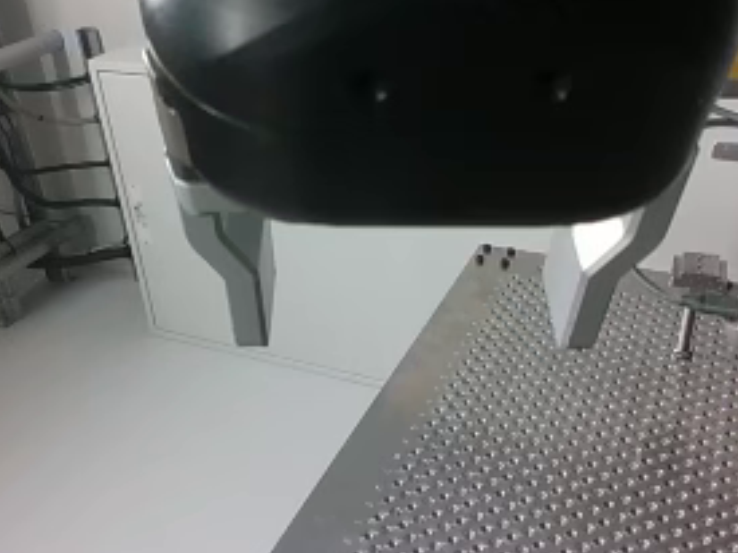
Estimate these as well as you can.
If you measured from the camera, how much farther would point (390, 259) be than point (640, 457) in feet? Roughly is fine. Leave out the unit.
3
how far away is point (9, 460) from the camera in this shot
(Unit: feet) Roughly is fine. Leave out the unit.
6
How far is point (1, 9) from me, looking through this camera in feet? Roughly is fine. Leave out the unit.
7
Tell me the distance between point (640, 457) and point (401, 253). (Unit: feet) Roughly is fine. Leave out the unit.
3
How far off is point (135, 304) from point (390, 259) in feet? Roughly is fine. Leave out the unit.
3
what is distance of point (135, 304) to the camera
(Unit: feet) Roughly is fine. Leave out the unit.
7
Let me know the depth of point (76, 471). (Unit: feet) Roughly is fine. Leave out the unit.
6
